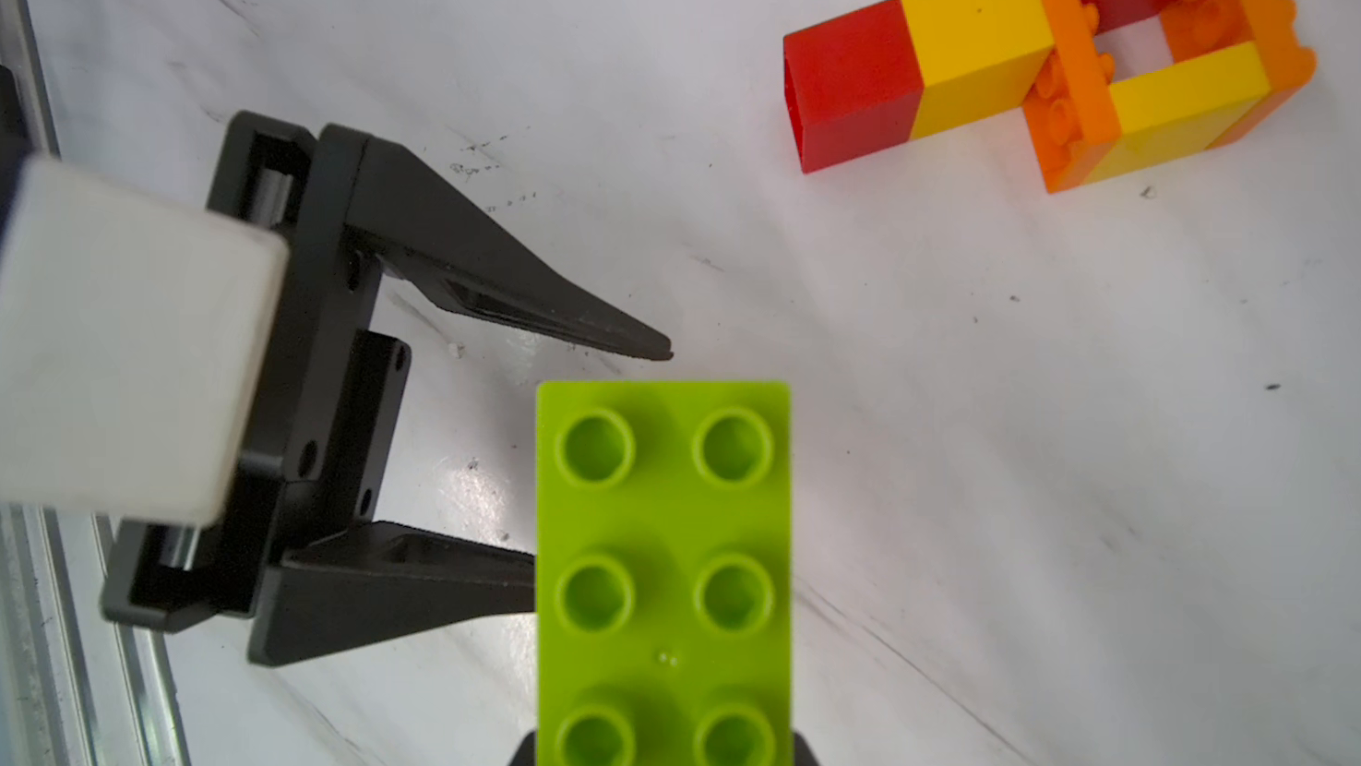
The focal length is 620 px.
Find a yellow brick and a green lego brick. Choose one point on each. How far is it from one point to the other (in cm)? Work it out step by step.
Yellow brick: pixel (979, 24), depth ~ 19.4 cm
Green lego brick: pixel (665, 462), depth ~ 7.7 cm
Offset in the image plane ~ 15.7 cm
Depth offset = 19.4 - 7.7 = 11.7 cm
Straight-line distance = sqrt(offset in the image plane**2 + depth offset**2) = sqrt(15.7**2 + 11.7**2) = 19.6 cm
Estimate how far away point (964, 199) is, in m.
0.219
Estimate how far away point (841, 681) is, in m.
0.211
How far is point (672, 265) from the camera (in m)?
0.241
